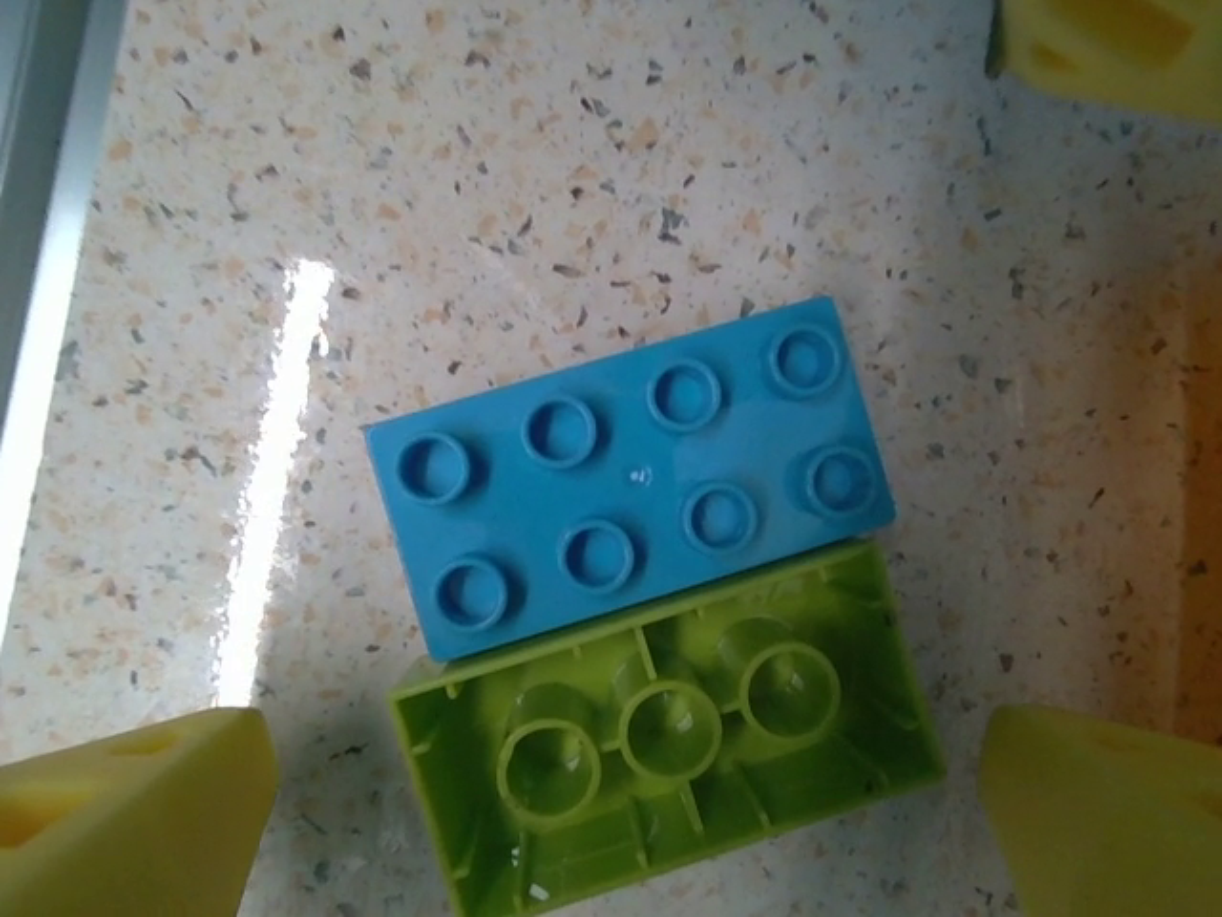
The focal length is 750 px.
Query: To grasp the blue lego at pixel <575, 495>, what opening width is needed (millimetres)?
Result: 31 mm
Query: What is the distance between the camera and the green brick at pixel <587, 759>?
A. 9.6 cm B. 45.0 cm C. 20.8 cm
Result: A. 9.6 cm
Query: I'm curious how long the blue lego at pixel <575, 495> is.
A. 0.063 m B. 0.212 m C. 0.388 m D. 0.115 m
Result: A. 0.063 m
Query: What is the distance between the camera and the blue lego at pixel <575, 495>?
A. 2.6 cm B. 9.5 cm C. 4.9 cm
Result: B. 9.5 cm
